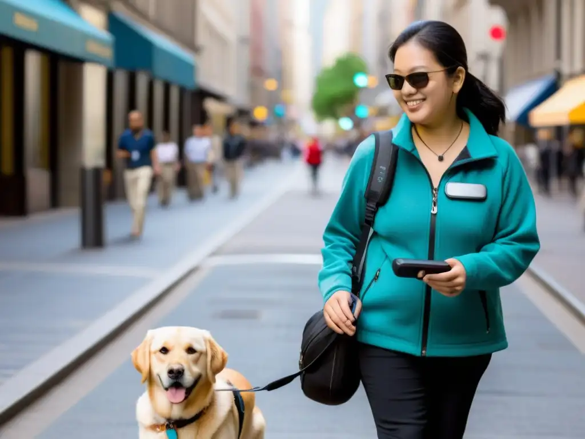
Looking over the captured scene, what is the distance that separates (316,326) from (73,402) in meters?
3.50

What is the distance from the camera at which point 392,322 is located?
337 centimetres

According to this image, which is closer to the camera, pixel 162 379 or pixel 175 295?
pixel 162 379

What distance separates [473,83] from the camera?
364 centimetres

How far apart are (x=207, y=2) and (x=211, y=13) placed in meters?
1.82

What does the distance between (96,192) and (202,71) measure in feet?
126

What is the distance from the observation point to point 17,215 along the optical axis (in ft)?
67.6

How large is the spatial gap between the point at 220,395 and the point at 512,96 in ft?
137

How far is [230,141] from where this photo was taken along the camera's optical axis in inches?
1193

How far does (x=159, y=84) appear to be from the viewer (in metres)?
36.2

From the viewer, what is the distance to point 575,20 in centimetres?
3484

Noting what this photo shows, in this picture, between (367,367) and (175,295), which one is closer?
(367,367)

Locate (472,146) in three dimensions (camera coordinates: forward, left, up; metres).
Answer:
(3.46, -0.53, 0.22)

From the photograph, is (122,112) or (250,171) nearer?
(122,112)

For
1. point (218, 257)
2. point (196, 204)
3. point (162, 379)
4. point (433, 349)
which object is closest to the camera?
point (433, 349)

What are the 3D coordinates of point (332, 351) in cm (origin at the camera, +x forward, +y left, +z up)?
(341, -12, -38)

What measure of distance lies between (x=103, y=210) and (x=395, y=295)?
1228 centimetres

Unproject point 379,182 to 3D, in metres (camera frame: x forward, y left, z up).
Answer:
(3.40, -0.25, 0.11)

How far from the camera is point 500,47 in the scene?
53.8 m

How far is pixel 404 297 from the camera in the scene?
3.36 m

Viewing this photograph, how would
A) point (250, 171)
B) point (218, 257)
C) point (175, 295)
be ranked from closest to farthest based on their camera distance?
point (175, 295)
point (218, 257)
point (250, 171)

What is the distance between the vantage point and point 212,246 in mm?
16219

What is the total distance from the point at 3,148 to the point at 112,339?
509 inches
